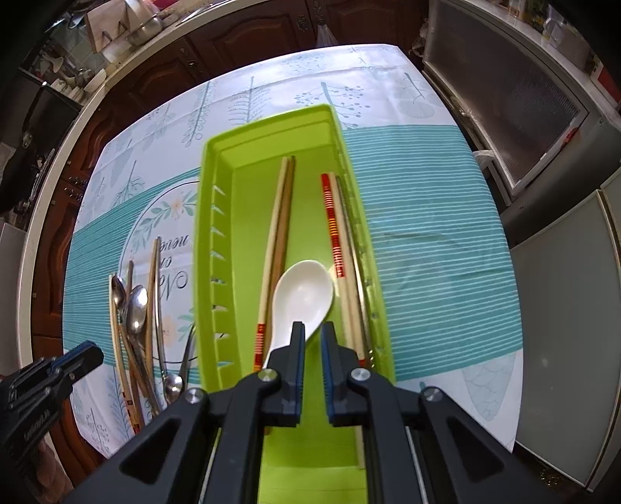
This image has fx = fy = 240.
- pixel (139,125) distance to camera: 0.323 meters
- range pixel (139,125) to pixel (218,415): 0.535 meters
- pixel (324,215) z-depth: 0.187 meters
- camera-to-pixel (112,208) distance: 0.268 meters
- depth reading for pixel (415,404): 0.065 meters
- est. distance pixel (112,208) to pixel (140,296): 0.189 meters
